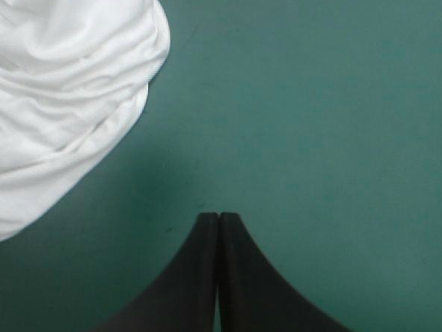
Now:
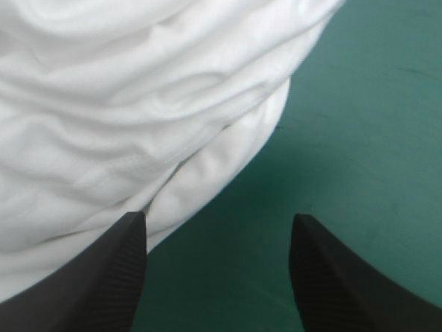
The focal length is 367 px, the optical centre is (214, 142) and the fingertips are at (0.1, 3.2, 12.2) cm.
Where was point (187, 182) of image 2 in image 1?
[98, 134]
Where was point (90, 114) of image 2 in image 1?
[51, 94]
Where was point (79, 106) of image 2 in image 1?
[48, 94]
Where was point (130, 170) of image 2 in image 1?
[69, 126]
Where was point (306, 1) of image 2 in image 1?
[148, 51]
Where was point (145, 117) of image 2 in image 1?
[76, 96]
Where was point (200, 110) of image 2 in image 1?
[102, 94]
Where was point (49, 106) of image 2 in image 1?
[33, 92]
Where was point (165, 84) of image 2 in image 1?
[85, 81]
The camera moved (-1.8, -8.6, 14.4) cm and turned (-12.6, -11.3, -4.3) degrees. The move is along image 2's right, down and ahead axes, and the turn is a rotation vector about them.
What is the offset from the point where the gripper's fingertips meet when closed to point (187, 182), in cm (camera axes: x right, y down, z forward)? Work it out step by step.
Match in image 1: (98, 134)
Lens distortion: small
Corrected for the turn = (98, 134) rotated by (12.6, 11.3, 4.3) degrees = (176, 47)
Disparity in y = 47 - 182 = -135 px
Pixels from centre = 47 - 142 = -95 px
Depth = (focal length * move down - pixels from centre * move ahead) / disparity = (367 * (-8.6) - (-95) * 14.4) / (-135) = (-3156.2 - (-1368)) / (-135) = -1788.2 / (-135) = 13.2 cm
Right of the camera = (x - centre x) * depth / focal length = (187 - 214) * 13.2 / 367 = -1.0 cm
Down from the camera = (y - centre y) * depth / focal length = (182 - 142) * 13.2 / 367 = 1.4 cm
From the fingertips = (right, down, depth) - fingertips = (-1.0, 1.4, 13.2) - (0.1, 3.2, 12.2) = (-1.1, -1.8, 1.0) cm
If I closed now, would that point be between the fingertips? no
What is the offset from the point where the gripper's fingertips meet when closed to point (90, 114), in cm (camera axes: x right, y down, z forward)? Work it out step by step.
Match in image 1: (51, 94)
Lens distortion: small
Corrected for the turn = (51, 94) rotated by (12.6, 11.3, 4.3) degrees = (132, 4)
Disparity in y = 4 - 114 = -110 px
Pixels from centre = 4 - 142 = -138 px
Depth = (focal length * move down - pixels from centre * move ahead) / disparity = (367 * (-8.6) - (-138) * 14.4) / (-110) = (-3156.2 - (-1987.2)) / (-110) = -1169 / (-110) = 10.6 cm
Right of the camera = (x - centre x) * depth / focal length = (90 - 214) * 10.6 / 367 = -3.6 cm
Down from the camera = (y - centre y) * depth / focal length = (114 - 142) * 10.6 / 367 = -0.8 cm
From the fingertips = (right, down, depth) - fingertips = (-3.6, -0.8, 10.6) - (0.1, 3.2, 12.2) = (-3.7, -4.0, -1.6) cm
If I closed now, would that point be between the fingertips? no
